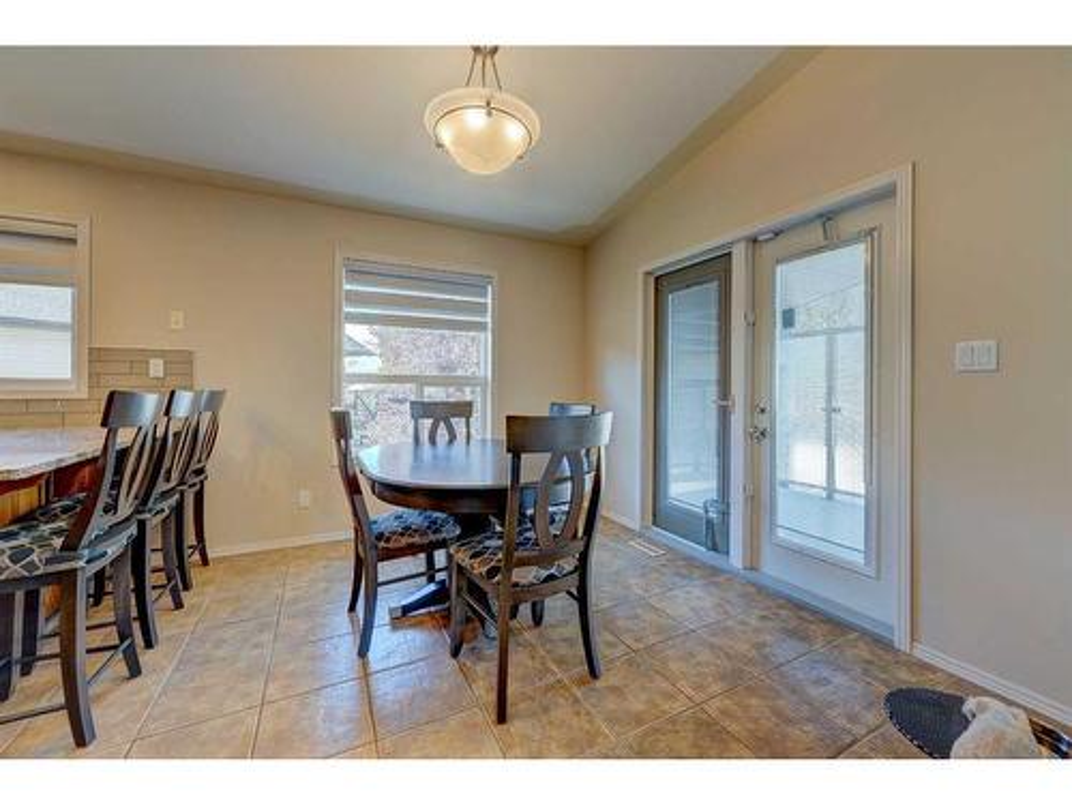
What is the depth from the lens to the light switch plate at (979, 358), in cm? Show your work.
Opposite edges: (954, 356), (999, 356)
Physical span parallel to the image plane ≈ 16.1 cm
Span in the image = 999 - 954 = 45 px
Focal length ≈ 450 px
Distance = focal length × physical span / span in the image = 450 × 16.1 / 45 = 161.0 cm
